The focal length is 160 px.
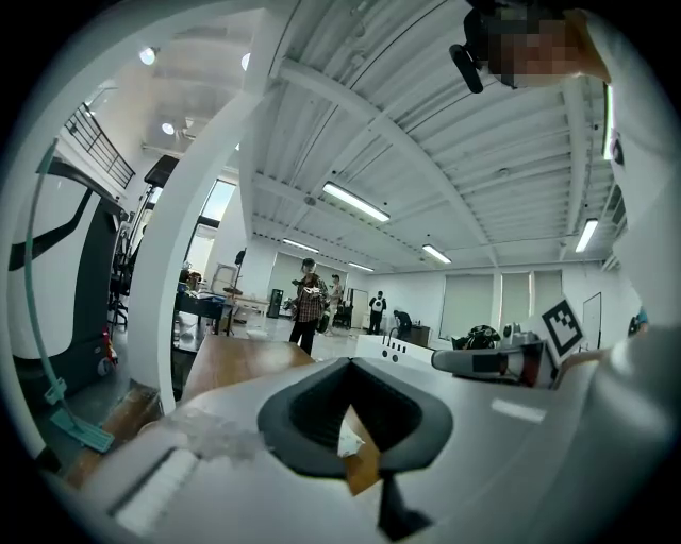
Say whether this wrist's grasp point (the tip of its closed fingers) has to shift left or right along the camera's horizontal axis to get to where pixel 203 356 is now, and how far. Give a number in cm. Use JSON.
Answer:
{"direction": "left", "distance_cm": 61.6}

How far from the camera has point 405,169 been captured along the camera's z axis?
1818 mm

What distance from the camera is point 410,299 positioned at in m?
5.01

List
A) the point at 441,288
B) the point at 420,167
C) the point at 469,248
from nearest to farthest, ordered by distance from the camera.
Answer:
the point at 420,167 < the point at 469,248 < the point at 441,288

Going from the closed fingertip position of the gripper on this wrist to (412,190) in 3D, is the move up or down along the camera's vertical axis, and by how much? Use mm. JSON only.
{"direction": "up", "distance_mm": 1328}

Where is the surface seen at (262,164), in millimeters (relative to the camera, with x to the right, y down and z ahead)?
(-1301, -1764, 2091)

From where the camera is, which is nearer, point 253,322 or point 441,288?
point 253,322

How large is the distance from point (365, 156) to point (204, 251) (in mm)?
6042

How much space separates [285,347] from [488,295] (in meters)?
4.86

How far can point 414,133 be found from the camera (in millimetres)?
1299

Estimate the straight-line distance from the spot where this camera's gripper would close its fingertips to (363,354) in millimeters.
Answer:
2768

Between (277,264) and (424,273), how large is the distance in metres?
4.84

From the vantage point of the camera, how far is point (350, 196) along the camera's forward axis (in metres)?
2.09

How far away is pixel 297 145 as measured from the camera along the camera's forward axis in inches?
67.80

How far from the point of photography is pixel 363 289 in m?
5.86

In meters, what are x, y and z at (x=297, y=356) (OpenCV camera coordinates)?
(-0.272, 0.473, 0.854)

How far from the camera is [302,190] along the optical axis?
266.2cm

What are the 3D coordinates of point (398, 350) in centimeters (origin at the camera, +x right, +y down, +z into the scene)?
(78.3, 109.4, 215.0)

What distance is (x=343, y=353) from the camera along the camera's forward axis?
3166mm

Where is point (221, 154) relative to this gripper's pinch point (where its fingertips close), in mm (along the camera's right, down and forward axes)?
(-873, -907, 702)

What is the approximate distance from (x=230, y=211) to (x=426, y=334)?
7687mm

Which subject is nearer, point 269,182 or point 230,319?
point 230,319

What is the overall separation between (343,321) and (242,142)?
4.76m

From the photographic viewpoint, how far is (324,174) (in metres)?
2.22

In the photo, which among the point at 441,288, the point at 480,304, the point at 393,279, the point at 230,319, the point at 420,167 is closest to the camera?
the point at 420,167

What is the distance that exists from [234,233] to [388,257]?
5325 mm

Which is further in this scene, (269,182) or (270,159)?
(269,182)
